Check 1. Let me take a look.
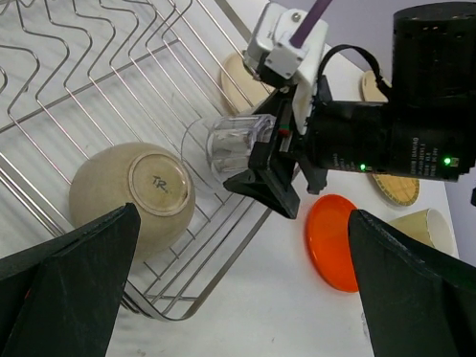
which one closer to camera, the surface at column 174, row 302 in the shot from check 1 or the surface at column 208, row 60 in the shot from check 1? The surface at column 174, row 302 in the shot from check 1.
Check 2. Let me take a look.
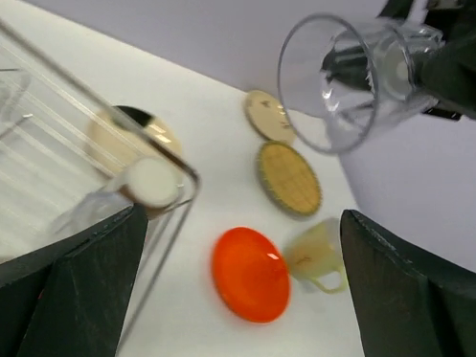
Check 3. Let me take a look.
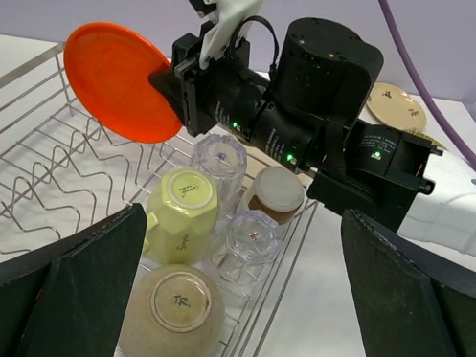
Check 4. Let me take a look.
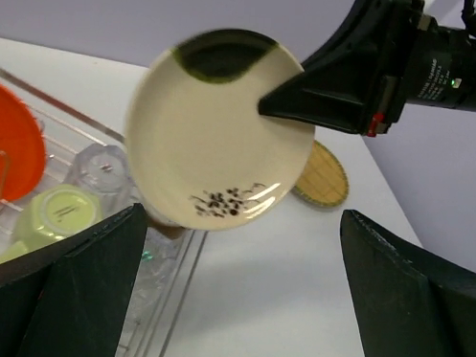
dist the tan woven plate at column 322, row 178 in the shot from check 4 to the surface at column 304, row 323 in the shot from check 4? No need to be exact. 314 mm.
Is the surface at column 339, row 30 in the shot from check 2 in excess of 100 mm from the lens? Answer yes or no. Yes.
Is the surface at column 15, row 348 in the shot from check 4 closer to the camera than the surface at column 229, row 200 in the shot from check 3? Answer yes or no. Yes.
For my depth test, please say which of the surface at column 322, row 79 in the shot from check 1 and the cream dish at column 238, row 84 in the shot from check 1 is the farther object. The cream dish at column 238, row 84 in the shot from check 1.
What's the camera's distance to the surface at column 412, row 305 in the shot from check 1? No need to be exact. 88 mm.
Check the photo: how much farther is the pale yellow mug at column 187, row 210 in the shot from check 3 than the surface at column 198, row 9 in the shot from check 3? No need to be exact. 101 mm.
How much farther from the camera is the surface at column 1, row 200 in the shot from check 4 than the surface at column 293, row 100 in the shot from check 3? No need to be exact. 160 mm.
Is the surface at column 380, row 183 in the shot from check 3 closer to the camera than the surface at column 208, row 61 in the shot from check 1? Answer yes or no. Yes.
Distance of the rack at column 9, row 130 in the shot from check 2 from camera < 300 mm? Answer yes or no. No.
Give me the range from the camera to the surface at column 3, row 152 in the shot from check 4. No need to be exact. 415 mm.
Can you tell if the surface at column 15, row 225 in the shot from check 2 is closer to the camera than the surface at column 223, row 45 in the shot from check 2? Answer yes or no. Yes.
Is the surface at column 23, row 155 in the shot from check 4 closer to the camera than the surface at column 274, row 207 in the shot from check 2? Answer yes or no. Yes.
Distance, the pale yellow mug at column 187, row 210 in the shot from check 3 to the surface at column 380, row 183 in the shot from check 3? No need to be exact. 191 mm.
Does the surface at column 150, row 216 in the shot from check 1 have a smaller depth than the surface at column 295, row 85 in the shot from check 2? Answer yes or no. No.
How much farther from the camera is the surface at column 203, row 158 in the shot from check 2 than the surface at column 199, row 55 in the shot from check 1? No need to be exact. 125 mm.
